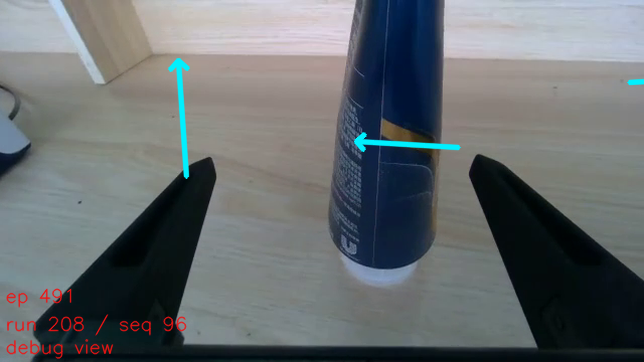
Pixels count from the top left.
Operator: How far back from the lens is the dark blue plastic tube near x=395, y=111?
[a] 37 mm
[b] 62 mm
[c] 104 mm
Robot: c
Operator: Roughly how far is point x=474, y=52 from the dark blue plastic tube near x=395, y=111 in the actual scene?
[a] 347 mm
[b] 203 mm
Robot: a
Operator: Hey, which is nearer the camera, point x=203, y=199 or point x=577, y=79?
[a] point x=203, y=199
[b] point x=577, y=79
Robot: a
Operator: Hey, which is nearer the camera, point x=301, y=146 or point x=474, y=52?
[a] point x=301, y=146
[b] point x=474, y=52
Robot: a
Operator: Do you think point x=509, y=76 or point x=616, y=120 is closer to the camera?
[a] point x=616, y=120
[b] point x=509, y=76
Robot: a
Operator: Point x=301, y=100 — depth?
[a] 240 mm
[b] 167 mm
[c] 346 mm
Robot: c
